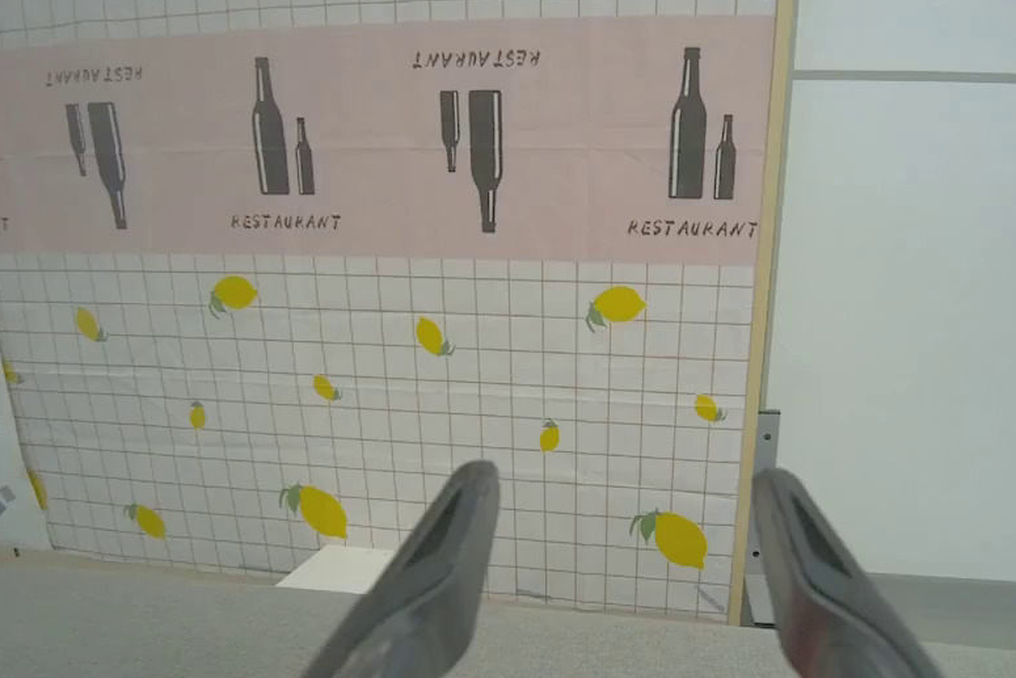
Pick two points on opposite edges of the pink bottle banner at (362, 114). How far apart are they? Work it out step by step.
Physical size ≈ 29.9 cm
Edges: (362, 26), (362, 253)
Apparent size = 253 − 26 = 227 px
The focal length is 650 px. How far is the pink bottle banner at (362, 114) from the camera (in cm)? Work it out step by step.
Distance from the camera = focal length × physical size / apparent size = 650 × 29.9 / 227 = 85.6 cm
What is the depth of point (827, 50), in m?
0.893
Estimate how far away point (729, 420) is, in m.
0.908
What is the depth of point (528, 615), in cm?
49.5
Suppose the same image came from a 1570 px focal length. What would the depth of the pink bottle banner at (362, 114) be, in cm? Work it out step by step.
Distance from the camera = focal length × physical size / apparent size = 1570 × 29.9 / 227 = 206.8 cm
